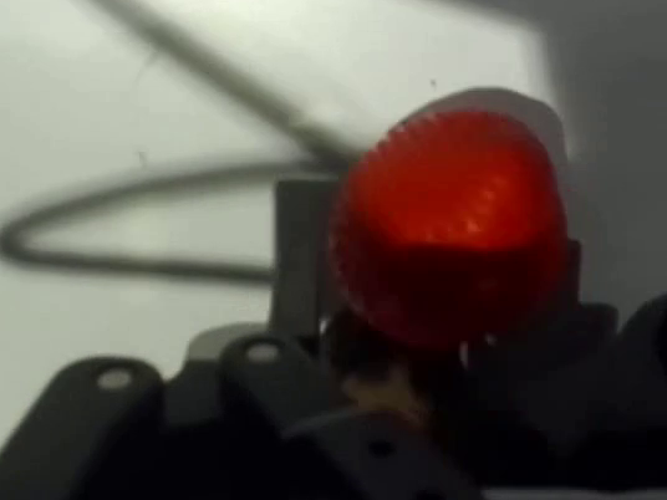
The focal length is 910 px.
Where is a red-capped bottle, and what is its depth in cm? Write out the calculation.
Position in the image: (454, 229)
Edges: (423, 118), (472, 342)
Size in the image = √((472 - 423)² + (342 - 118)²) = 229 px
True size ≈ 4.3 cm
Distance from the camera = focal length × true size / size in the image = 910 × 4.3 / 229 = 17.1 cm
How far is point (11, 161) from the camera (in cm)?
20.4
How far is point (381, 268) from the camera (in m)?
0.165
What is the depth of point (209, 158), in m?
0.201
